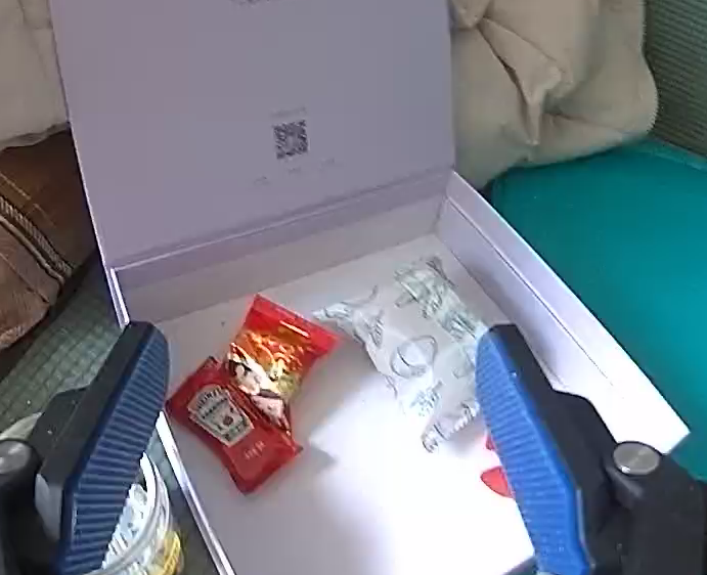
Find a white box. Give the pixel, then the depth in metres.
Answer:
(385,542), 0.298 metres

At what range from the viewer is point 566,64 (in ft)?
1.352

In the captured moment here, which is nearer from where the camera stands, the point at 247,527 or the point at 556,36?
the point at 247,527

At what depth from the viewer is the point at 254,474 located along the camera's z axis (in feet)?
0.992

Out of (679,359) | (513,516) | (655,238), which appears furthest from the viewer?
(655,238)

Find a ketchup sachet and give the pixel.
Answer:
(232, 424)

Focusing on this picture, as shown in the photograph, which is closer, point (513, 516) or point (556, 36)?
point (513, 516)

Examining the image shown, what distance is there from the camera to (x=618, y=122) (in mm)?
479

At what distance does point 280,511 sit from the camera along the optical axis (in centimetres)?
30.2

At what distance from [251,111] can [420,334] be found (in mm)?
145

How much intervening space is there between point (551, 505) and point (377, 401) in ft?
0.900

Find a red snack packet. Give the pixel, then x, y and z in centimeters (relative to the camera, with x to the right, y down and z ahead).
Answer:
(277,351), at (-3.9, 3.4, 33.0)

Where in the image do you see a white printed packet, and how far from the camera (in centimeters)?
[427,357], 31.8 centimeters

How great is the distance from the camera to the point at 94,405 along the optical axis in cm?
9.5

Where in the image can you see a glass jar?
[133, 550]

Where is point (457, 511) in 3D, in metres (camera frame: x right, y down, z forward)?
(0.054, 0.118, 0.311)

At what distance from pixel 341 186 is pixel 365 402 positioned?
124mm

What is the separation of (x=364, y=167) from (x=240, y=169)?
77 millimetres

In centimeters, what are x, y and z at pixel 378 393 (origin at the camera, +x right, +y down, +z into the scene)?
(1.4, 6.0, 35.1)

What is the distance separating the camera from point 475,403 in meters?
0.330

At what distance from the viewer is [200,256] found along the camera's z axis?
33.7 centimetres

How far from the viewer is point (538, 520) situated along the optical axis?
0.079m
